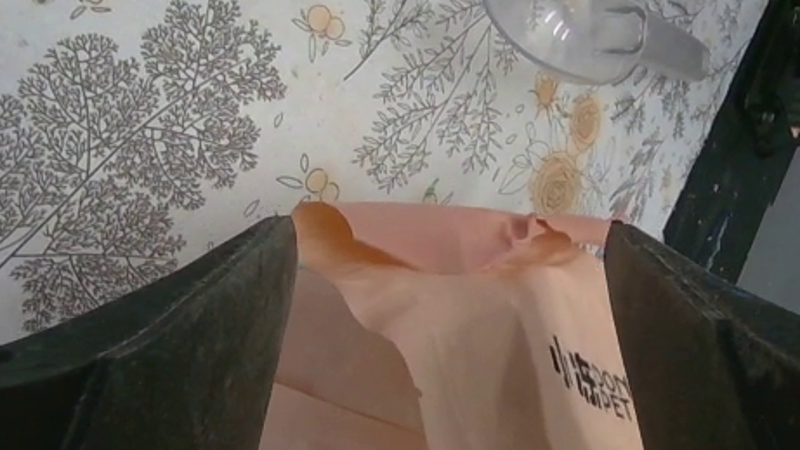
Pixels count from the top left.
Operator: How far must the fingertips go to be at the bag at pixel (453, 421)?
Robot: approx. 3.7cm
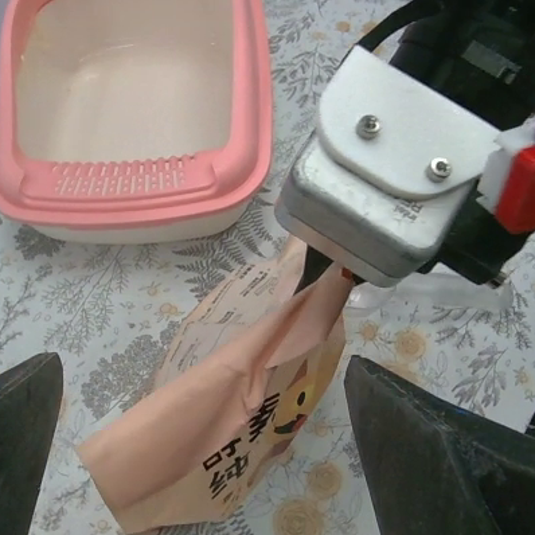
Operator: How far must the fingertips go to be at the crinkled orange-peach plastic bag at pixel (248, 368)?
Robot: approx. 3.6cm
